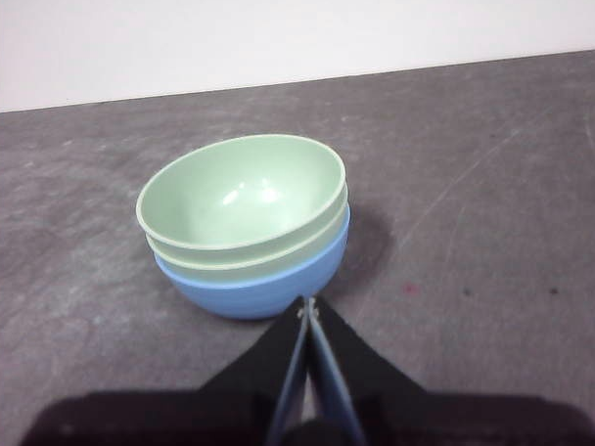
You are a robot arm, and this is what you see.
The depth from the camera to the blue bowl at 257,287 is 25.6 centimetres.
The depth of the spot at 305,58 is 73.2 centimetres.
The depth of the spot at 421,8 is 66.0 centimetres.
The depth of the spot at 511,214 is 35.3 centimetres.
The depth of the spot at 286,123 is 60.0 centimetres.
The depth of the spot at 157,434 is 5.3 centimetres.
